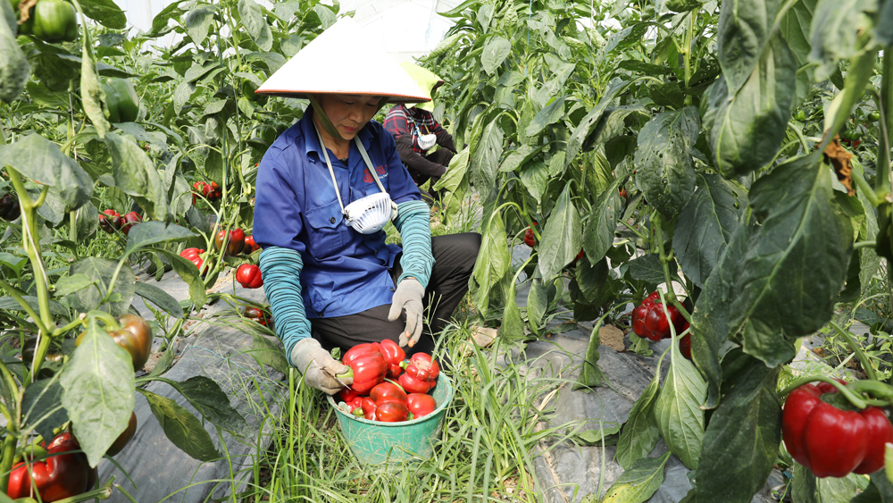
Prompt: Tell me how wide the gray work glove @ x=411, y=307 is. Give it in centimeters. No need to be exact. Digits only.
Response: 9

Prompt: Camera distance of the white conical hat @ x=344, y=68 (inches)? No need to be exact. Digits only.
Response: 69

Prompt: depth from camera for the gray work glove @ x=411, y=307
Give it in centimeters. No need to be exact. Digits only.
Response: 189

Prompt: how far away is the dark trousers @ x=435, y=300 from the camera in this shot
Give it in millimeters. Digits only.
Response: 2198

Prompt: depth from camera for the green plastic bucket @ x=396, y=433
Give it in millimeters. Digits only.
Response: 1584

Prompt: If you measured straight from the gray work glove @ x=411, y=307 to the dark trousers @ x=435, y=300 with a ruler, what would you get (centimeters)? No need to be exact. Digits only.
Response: 31

